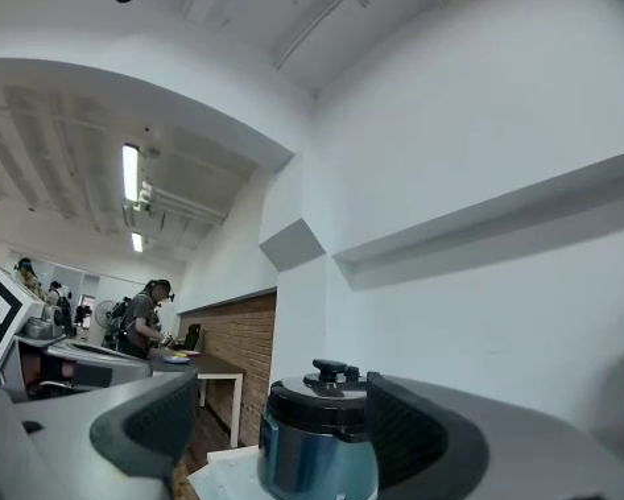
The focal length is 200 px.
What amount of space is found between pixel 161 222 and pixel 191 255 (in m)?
1.650

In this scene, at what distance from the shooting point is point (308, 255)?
38.62 inches

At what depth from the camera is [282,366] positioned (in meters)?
0.873

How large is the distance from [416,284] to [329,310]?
369 millimetres

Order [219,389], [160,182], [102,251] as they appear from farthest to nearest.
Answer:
1. [102,251]
2. [160,182]
3. [219,389]

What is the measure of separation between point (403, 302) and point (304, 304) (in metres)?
0.437

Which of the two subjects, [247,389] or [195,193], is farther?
[195,193]

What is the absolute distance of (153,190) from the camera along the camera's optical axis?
81.43 inches

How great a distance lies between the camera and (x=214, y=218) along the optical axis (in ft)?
9.078

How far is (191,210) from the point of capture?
2.549 metres

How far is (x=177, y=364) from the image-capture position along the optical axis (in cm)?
119.3

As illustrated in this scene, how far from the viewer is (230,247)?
222.5 centimetres

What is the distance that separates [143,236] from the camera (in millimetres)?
3311

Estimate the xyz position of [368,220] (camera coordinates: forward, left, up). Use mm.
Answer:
(834, -236, 122)

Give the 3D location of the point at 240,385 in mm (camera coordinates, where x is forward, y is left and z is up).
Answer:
(1344, 567, -1130)

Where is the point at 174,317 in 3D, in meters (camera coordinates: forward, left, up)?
(4.172, 3.528, -1.693)

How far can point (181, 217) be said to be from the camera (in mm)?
3111

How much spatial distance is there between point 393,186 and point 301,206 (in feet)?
1.315

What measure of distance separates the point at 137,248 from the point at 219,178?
325.4 cm

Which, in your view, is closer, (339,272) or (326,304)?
(326,304)

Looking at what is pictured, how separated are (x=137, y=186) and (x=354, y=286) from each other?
2.926 metres

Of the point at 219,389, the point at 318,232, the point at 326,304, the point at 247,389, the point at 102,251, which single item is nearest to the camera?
the point at 326,304

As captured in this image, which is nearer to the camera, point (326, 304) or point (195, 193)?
point (326, 304)
